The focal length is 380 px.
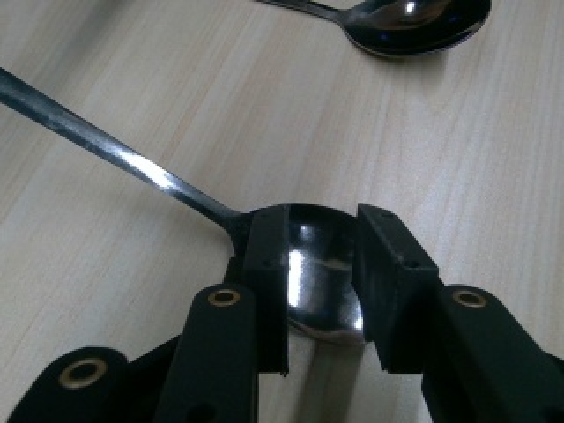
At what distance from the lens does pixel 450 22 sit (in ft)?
0.424

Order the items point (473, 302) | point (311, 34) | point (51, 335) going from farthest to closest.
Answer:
point (311, 34) → point (51, 335) → point (473, 302)

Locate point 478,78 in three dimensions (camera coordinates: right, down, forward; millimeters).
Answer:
(74, -50, 142)

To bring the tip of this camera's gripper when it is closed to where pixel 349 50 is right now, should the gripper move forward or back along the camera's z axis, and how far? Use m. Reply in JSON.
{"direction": "forward", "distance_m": 0.033}

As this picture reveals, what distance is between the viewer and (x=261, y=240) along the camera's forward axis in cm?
7.8

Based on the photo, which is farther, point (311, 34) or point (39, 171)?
point (311, 34)

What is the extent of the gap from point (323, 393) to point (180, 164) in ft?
0.272

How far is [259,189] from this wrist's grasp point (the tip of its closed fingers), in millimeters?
27

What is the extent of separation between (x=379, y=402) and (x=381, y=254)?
0.049 meters

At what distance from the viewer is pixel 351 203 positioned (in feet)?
0.406

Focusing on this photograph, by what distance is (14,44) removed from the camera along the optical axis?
146mm

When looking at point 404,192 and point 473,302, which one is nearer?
point 473,302

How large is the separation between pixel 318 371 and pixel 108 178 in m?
0.089

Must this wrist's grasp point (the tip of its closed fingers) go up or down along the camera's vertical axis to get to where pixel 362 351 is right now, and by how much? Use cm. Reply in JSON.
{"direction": "down", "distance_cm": 3.0}

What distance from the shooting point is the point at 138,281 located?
0.114 m

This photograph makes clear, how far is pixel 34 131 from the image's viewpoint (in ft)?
0.433

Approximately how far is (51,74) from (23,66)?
1.2cm

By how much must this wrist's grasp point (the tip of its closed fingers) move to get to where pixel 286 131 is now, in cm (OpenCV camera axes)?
(-1.0, -3.5, 2.0)

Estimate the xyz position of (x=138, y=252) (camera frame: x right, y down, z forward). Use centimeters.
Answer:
(-4.4, 1.3, 11.7)

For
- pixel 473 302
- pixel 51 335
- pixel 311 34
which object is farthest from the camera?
pixel 311 34

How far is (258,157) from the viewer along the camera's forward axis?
0.424 ft

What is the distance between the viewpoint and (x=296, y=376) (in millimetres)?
105

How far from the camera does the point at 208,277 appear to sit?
0.114 metres

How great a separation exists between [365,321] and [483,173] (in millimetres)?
74

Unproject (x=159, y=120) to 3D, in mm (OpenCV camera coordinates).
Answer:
(-43, -32, 134)

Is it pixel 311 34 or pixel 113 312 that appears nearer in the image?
pixel 113 312

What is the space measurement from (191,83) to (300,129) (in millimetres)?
44
